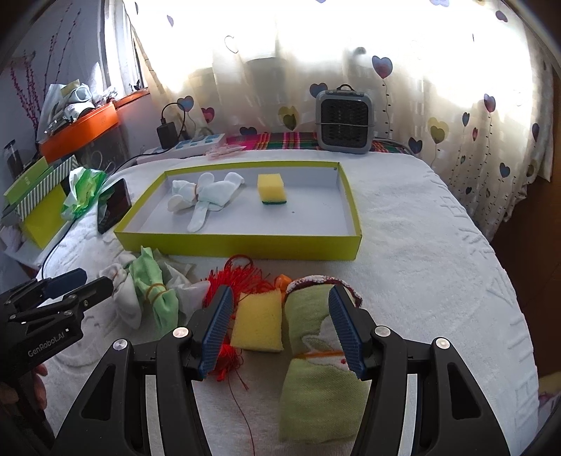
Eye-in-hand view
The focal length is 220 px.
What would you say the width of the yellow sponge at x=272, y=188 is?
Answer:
1.2 inches
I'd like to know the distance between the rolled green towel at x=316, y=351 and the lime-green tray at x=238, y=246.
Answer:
4.6 inches
